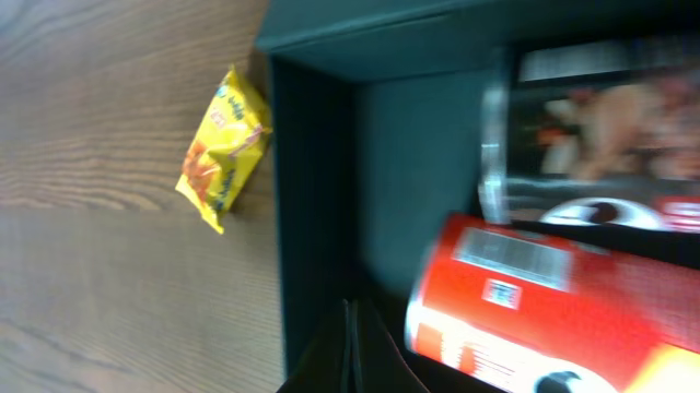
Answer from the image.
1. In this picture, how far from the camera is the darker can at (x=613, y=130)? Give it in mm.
About 105 millimetres.
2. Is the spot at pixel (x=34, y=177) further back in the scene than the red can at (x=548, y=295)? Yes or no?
Yes.
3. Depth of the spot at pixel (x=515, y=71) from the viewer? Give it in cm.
About 12.0 centimetres.
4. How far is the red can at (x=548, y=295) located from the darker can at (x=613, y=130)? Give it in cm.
About 5.7 centimetres.
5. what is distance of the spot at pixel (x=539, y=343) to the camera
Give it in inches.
About 4.7 inches.
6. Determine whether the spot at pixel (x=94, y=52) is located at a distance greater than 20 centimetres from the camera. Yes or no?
Yes.
